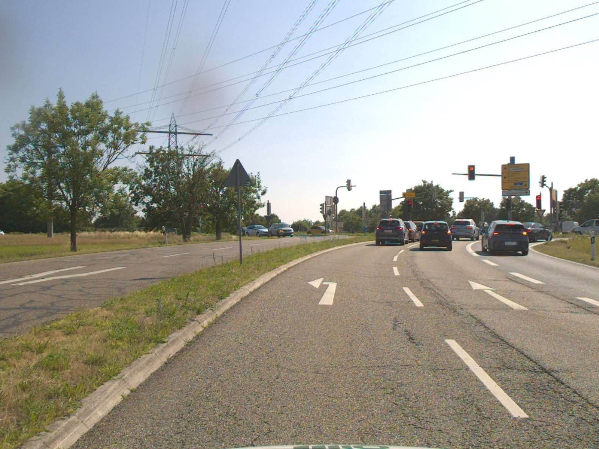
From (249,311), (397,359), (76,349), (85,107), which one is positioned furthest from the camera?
(85,107)

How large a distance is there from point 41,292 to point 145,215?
31267mm

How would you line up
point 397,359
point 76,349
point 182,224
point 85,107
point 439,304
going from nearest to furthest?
point 76,349, point 397,359, point 439,304, point 85,107, point 182,224

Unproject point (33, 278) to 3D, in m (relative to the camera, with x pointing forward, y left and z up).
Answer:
(14.88, 6.49, -1.26)

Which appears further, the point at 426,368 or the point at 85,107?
the point at 85,107

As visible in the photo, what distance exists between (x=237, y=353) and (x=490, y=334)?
11.6ft

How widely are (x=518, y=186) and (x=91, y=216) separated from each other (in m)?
39.3

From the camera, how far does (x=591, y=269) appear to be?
1898cm

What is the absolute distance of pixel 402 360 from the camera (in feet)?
21.7

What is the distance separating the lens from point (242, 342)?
7.41m

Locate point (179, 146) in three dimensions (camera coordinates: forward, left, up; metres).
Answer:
(39.91, 7.86, 4.92)

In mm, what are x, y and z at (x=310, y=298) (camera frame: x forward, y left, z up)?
(11365, -200, -1333)

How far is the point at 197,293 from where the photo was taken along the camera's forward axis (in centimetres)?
1066

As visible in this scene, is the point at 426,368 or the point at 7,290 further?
the point at 7,290

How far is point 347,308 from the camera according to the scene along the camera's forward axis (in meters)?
10.3

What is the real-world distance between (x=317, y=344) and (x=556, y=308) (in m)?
5.31

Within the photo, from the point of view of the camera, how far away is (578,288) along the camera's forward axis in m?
13.7

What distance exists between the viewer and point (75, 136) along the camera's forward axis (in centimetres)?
2932

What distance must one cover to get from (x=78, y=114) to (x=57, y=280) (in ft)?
48.7

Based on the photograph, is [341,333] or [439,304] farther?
[439,304]

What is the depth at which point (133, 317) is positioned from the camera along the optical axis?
7.78 meters

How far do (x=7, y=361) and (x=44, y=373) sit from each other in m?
0.72

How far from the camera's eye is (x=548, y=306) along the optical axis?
35.5 feet
